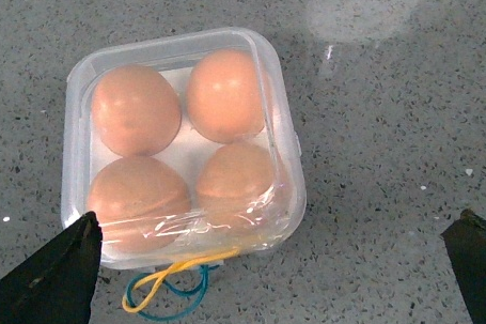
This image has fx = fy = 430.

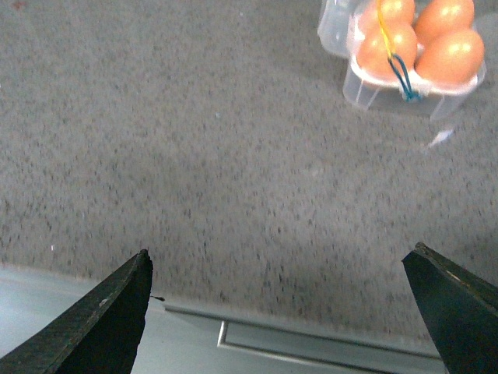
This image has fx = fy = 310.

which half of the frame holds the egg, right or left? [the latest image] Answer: right
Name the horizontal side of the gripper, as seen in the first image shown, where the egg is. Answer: left
